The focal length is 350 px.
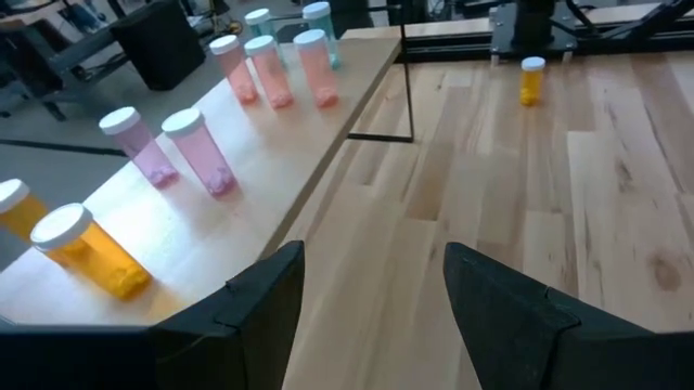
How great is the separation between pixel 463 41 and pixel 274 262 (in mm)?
681

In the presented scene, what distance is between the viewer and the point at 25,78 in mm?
2825

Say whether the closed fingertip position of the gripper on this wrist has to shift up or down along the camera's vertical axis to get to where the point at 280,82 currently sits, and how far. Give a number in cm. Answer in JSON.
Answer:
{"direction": "up", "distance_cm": 12.5}

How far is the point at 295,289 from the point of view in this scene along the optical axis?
0.298 feet

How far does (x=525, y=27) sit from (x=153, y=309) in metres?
0.634

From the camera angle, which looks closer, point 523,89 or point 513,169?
point 513,169

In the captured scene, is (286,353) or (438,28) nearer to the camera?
(286,353)

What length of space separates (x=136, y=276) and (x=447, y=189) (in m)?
0.325

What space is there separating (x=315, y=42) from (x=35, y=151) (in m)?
3.468

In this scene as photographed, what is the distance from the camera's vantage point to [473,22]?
71.2cm

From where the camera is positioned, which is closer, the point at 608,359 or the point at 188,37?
the point at 608,359

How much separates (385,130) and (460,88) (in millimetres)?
150

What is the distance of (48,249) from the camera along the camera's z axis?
0.172 m

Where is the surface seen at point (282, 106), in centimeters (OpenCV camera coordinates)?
(-6.4, -8.7, 33.5)

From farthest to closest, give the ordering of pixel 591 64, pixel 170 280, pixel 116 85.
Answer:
1. pixel 116 85
2. pixel 591 64
3. pixel 170 280

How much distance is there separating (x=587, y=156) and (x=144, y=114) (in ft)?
9.913

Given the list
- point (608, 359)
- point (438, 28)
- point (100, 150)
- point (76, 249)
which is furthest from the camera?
point (100, 150)

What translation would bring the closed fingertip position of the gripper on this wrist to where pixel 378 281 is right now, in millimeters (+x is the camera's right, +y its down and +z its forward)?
(20, 64, 241)

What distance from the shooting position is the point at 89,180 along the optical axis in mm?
2255

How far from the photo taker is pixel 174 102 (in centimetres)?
274.9

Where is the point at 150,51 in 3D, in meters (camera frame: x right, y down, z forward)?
(-1.576, -1.160, 2.755)

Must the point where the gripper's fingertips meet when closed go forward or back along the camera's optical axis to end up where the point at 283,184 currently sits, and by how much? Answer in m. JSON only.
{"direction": "forward", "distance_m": 0.145}

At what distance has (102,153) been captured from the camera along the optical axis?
2467 millimetres

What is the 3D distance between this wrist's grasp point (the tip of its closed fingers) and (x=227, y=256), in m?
0.139

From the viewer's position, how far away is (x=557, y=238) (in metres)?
0.339

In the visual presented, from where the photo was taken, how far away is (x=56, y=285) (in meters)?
0.234

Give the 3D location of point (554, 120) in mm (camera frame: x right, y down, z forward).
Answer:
(270, -101, 458)
